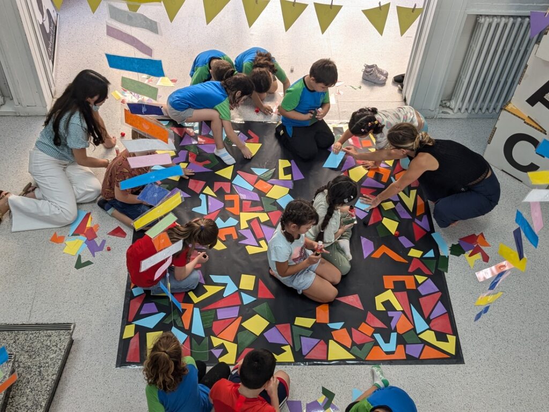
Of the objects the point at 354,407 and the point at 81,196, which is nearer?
the point at 354,407

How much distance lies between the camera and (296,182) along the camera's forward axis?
3.51 metres

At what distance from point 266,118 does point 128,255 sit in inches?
72.4

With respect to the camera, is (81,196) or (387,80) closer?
(81,196)

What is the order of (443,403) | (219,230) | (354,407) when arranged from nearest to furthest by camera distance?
(354,407) < (443,403) < (219,230)

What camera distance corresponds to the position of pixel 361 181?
3580 millimetres

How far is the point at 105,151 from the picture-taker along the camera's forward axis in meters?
3.61

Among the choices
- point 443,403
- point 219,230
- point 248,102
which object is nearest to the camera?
point 443,403

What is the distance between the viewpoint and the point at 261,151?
12.2 ft

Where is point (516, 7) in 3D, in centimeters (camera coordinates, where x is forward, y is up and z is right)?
(354, 143, 175)

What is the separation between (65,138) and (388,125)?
2.10m

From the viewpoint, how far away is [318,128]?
3760mm

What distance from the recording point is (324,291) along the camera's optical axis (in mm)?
2789

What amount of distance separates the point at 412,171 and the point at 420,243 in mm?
493

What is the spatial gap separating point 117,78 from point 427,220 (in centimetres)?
278

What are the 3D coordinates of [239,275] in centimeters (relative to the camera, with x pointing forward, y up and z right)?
(295, -42, -21)

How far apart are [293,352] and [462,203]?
1473 millimetres

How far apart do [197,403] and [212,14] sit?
8.12ft

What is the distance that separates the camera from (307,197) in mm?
3416

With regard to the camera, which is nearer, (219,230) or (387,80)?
(219,230)

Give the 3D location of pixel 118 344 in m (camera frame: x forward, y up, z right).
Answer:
(2.61, -0.74, -0.83)

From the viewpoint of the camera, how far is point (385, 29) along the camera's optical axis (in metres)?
5.01

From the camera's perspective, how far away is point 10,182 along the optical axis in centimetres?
333
